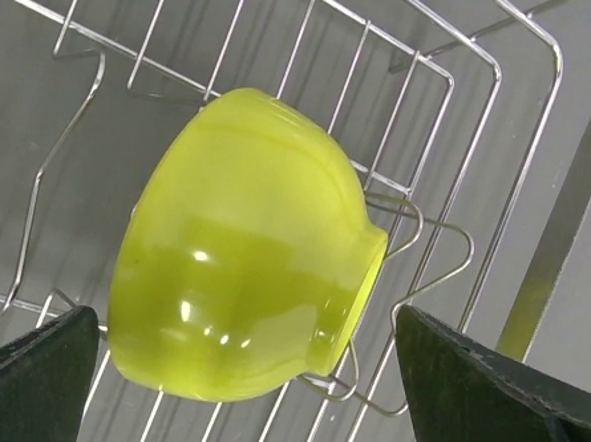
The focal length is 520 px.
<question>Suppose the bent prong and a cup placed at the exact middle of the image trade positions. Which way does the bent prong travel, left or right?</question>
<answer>Left</answer>
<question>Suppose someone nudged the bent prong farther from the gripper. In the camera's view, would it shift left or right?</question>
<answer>Right</answer>
